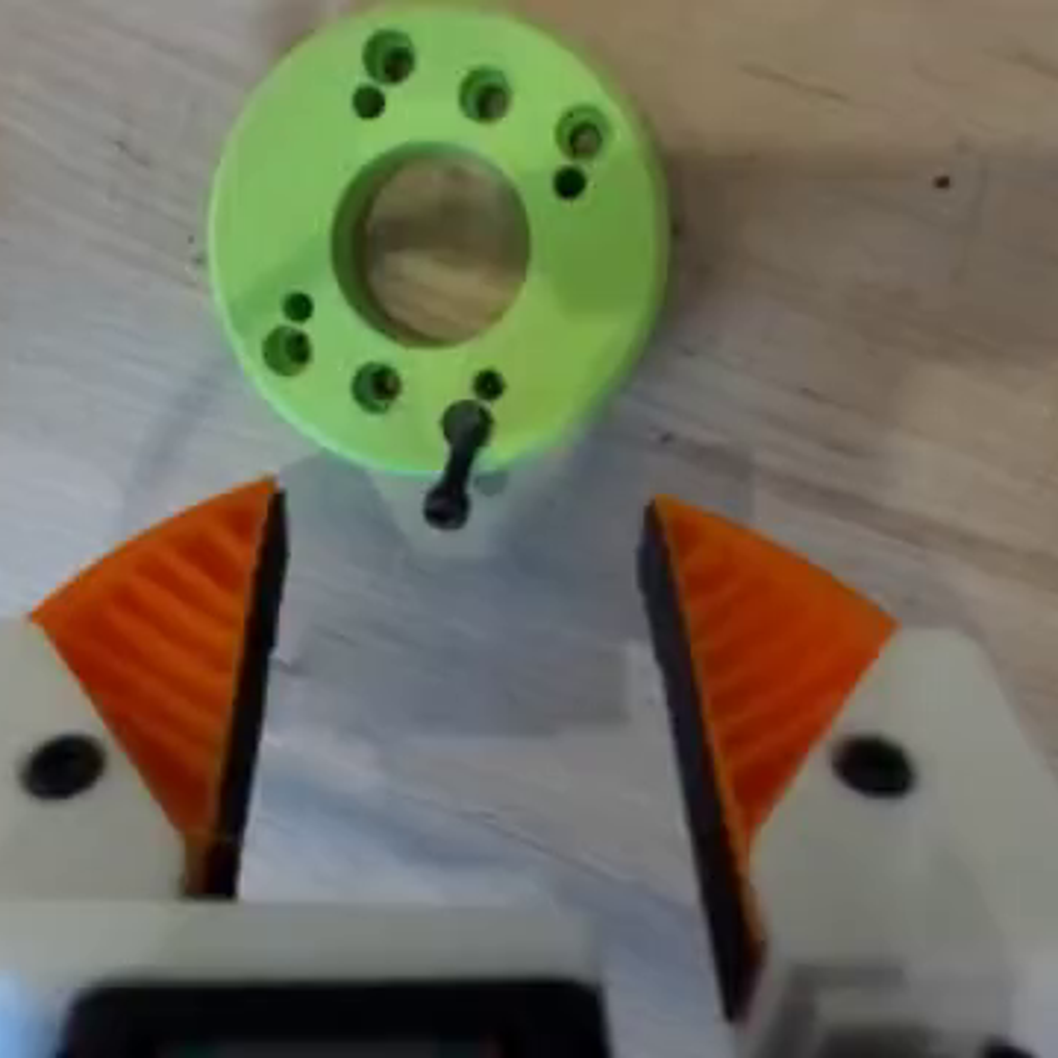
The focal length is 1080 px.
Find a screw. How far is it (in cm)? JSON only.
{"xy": [454, 465], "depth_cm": 20.2}
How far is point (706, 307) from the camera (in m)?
0.217
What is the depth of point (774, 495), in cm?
22.2
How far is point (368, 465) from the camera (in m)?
0.214
